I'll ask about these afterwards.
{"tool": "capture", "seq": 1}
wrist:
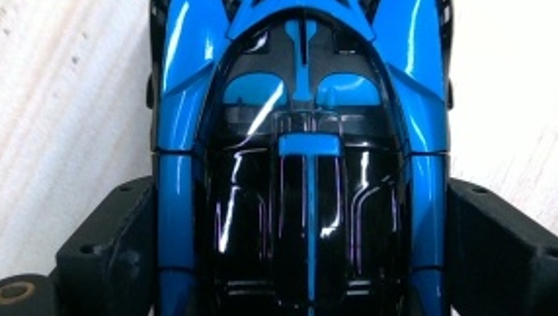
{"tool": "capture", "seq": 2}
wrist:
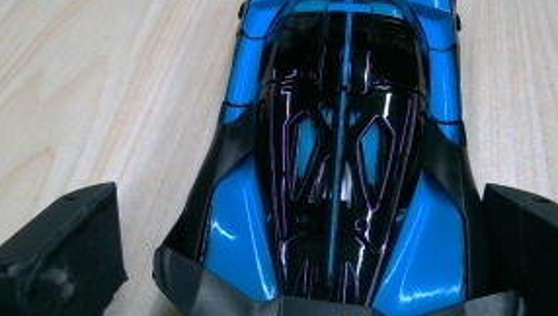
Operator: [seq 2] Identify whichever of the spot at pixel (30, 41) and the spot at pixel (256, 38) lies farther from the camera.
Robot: the spot at pixel (30, 41)
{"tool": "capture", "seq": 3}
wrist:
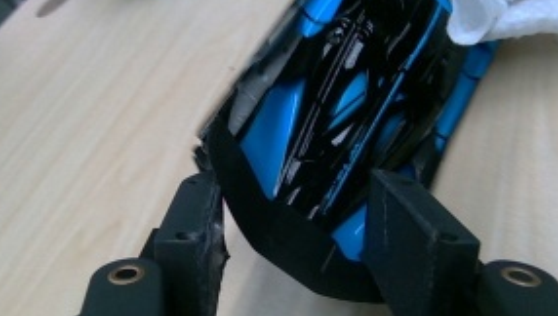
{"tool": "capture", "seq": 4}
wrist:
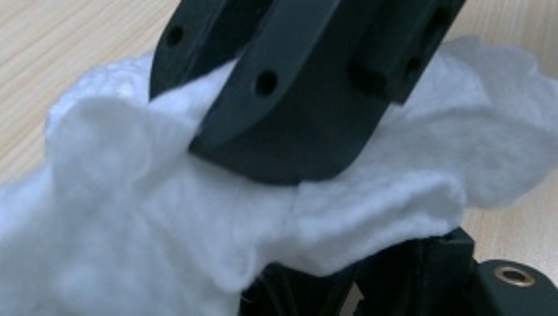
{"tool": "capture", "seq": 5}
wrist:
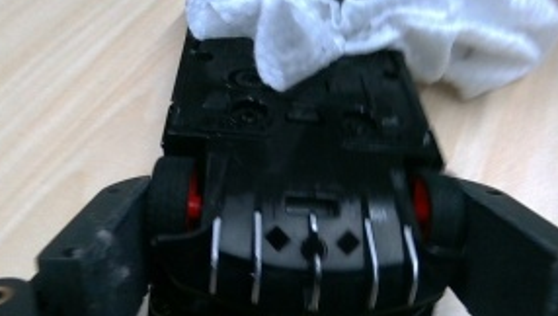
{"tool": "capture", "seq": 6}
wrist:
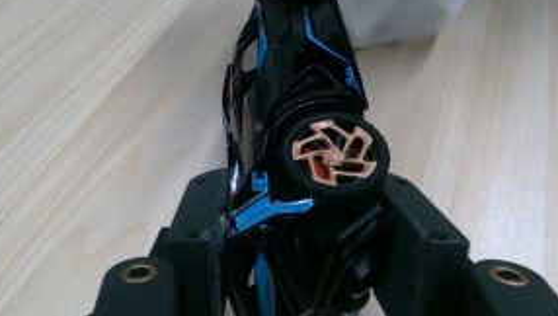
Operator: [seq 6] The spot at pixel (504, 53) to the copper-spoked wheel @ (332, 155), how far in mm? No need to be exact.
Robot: about 164 mm
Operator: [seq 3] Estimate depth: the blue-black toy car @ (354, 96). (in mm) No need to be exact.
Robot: about 108 mm
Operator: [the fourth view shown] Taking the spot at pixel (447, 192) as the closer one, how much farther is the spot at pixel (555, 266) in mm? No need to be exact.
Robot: about 69 mm
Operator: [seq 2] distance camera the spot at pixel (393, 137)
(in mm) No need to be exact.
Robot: about 87 mm
